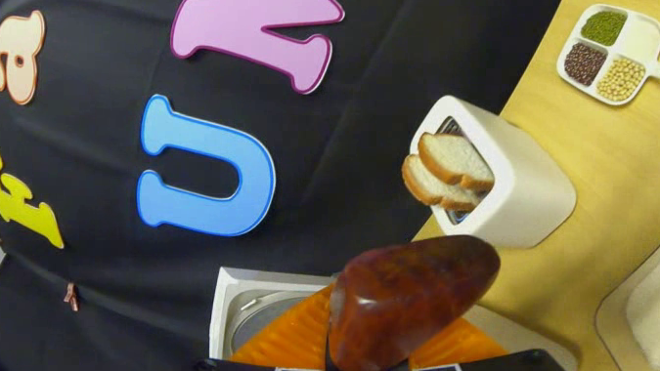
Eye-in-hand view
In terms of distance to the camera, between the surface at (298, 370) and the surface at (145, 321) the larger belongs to the surface at (145, 321).
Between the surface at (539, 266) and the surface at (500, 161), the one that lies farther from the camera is the surface at (539, 266).
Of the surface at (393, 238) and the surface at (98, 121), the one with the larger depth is the surface at (393, 238).
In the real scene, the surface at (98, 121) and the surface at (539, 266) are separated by 836 millimeters, point to point.
